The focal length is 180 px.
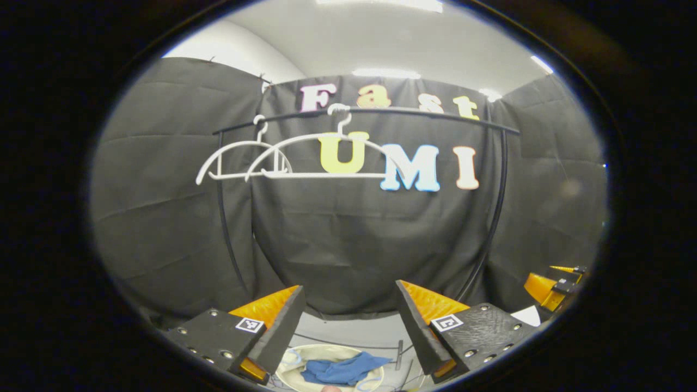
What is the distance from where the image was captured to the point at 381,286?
1.05m

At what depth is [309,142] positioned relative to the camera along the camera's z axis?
1.14 metres

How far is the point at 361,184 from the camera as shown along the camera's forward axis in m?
1.01

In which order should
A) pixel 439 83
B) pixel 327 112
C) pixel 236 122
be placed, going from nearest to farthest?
pixel 327 112, pixel 439 83, pixel 236 122

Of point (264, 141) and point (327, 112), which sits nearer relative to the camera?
point (327, 112)

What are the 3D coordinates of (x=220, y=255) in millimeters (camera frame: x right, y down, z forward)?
(-865, 436, 882)

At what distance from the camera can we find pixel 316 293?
3.784ft

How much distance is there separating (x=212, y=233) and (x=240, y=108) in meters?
1.11

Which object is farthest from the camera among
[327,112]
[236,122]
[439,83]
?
[236,122]

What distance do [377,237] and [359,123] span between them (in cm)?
82.2

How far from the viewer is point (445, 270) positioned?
0.97 meters

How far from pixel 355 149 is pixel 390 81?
26.28 inches

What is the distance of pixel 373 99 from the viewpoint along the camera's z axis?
103.3 cm

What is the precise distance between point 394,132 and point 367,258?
91.6cm

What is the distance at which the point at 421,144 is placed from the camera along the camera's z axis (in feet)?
3.05

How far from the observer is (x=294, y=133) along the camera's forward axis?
1176 millimetres

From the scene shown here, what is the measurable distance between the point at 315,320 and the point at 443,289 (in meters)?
1.06

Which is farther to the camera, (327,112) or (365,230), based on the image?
(365,230)

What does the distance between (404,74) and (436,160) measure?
0.81 meters

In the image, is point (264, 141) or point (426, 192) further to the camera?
point (264, 141)

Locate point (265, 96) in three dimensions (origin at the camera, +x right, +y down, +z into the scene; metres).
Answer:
(-0.747, -1.060, 1.178)

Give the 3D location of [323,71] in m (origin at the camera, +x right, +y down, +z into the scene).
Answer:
(-0.497, -2.988, 2.631)

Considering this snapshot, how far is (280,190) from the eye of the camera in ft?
3.64
